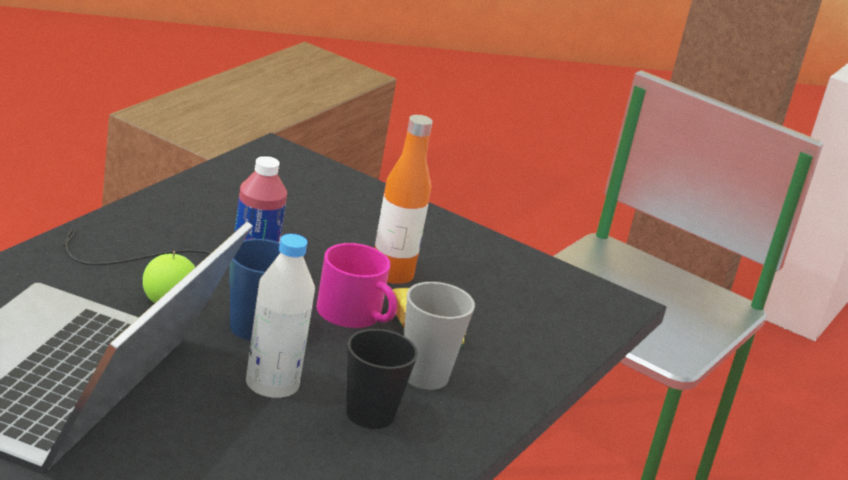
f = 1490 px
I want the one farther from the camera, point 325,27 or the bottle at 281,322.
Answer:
I think point 325,27.
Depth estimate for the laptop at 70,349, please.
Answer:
Around 5.6 feet.
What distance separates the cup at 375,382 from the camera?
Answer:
Maybe 5.5 feet.
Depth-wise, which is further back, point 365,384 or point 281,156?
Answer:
Point 281,156 lies farther out.
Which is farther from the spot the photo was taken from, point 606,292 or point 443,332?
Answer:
My answer is point 606,292.
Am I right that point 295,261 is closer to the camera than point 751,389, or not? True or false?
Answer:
True.
